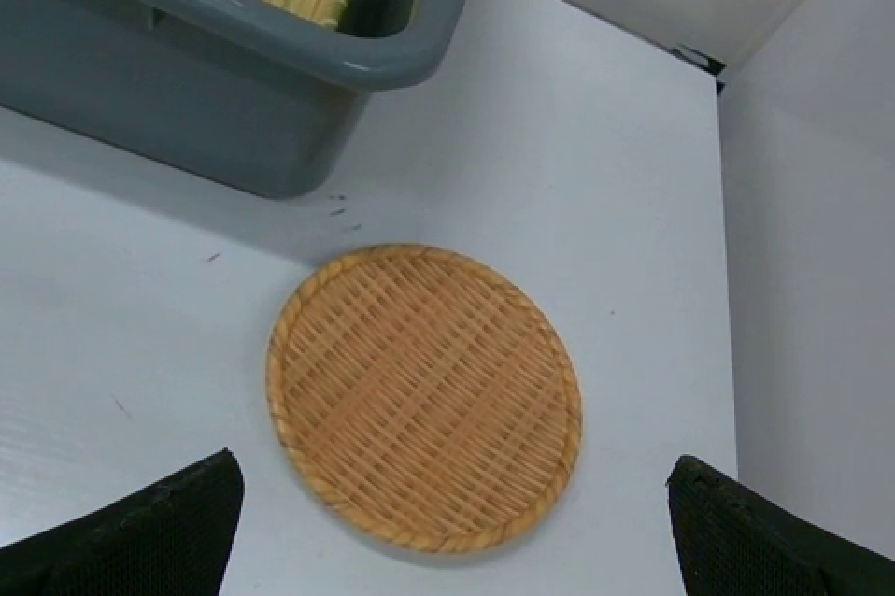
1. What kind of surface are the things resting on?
They are resting on a flat white surface with a few small dark marks.
2. Width of the disc at pixel (426, 395) please. Give it in inches. A rough figure will do. Digits only.
7
3. What is the depth value of the disc at pixel (426, 395)? Give it in inches. A rough figure will do. Digits only.
16
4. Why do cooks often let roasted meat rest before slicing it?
Resting helps the meat keep more of its juices when it is cut.
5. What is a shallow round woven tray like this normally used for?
It is normally used for holding, draining or serving food.
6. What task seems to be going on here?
Probably picking and placing items.
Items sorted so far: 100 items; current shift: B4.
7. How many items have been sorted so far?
So far, 100 items have been sorted.
